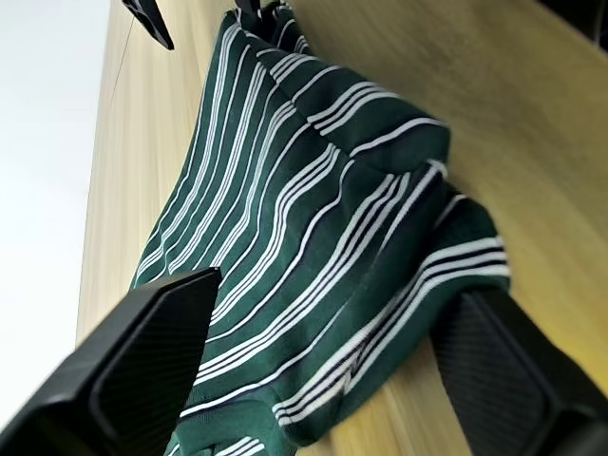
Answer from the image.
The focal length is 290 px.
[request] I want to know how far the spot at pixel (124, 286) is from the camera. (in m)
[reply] It's 0.345 metres away.
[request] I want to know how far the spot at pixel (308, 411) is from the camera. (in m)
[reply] It's 0.112 metres away.
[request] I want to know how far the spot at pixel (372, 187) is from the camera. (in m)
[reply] It's 0.094 metres away.
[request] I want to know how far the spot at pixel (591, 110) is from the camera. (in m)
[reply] It's 0.074 metres away.
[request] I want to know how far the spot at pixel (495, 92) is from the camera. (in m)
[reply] It's 0.092 metres away.
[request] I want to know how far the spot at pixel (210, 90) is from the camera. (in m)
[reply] It's 0.207 metres away.
